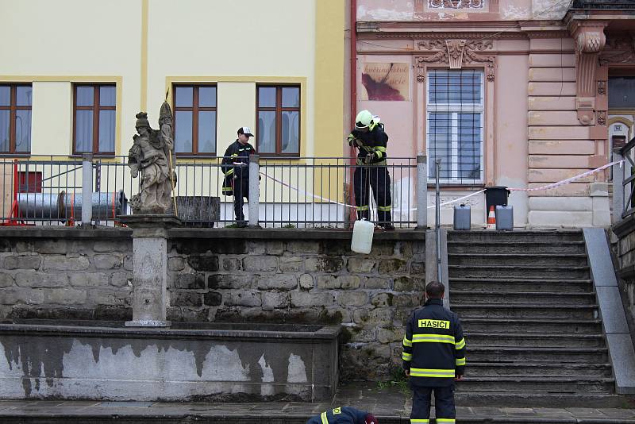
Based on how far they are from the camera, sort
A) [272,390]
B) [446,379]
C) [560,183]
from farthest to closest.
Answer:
1. [560,183]
2. [272,390]
3. [446,379]

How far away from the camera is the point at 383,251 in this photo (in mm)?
14031

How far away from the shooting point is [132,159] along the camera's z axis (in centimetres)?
1324

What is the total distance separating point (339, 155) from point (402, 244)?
597 cm

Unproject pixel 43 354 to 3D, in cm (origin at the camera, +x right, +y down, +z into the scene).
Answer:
(-349, 181, 1218)

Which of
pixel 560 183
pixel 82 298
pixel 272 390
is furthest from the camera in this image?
pixel 560 183

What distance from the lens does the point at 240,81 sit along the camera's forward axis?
20.1m

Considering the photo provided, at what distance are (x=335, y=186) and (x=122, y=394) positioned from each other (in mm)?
6804

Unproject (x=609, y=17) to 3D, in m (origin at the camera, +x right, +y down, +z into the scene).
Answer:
(5.63, -3.74, 18.44)

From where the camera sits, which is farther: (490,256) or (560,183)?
(560,183)

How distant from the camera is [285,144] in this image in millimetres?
20094

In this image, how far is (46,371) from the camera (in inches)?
479

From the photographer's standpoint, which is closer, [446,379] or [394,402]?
[446,379]

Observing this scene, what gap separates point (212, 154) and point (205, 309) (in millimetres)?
6574

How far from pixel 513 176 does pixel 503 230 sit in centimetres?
472

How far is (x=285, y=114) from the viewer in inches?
794

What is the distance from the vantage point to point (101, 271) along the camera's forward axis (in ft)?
47.0

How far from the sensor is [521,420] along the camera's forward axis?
35.9ft

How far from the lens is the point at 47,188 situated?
1568 cm

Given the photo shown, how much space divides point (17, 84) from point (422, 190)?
10.4 m

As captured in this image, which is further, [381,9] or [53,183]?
[381,9]

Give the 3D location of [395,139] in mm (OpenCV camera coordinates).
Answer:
(1616, -1502, 19797)

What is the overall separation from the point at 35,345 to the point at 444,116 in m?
10.6
